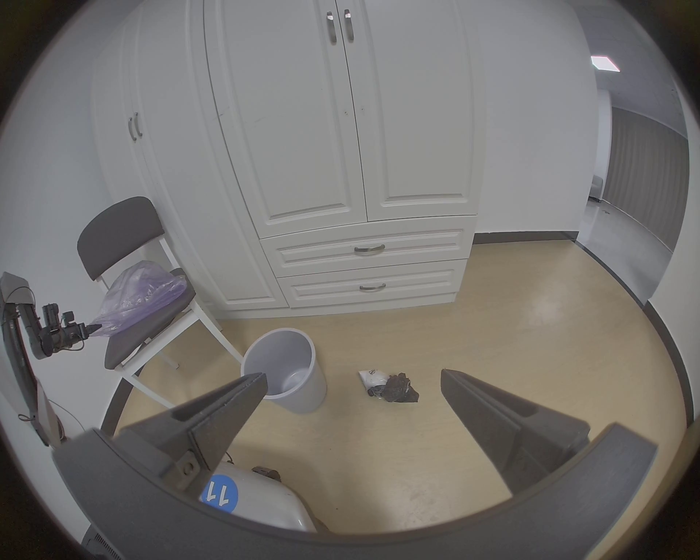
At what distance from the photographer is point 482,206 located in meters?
1.074

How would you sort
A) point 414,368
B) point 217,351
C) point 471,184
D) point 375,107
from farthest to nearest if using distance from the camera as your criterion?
point 217,351
point 414,368
point 471,184
point 375,107

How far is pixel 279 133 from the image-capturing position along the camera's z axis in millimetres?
437

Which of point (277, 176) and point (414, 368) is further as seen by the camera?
point (414, 368)

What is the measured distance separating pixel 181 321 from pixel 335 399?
1.872 feet

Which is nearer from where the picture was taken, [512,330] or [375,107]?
[375,107]

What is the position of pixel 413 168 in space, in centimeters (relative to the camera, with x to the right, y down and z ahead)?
(19.2, -33.7, 50.0)

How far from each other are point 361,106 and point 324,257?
507mm

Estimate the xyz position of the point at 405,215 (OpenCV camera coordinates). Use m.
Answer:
(0.185, -0.217, 0.595)

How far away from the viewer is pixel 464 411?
67 millimetres

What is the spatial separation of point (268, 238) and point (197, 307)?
1.121 ft

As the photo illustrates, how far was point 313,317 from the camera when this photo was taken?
0.920m

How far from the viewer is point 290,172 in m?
0.512

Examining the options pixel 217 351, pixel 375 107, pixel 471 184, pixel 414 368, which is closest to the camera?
pixel 375 107

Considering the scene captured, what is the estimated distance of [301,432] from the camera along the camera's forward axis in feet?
1.680

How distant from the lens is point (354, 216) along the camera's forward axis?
603mm

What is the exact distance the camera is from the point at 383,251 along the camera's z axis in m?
0.678

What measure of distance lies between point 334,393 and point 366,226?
0.597 metres

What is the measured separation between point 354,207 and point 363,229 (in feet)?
0.270

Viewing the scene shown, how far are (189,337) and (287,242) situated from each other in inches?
35.70

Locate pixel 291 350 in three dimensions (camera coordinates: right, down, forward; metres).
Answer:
(-0.206, 0.245, 0.627)

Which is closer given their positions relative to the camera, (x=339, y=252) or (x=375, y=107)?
(x=375, y=107)

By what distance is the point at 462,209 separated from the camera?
56.8cm
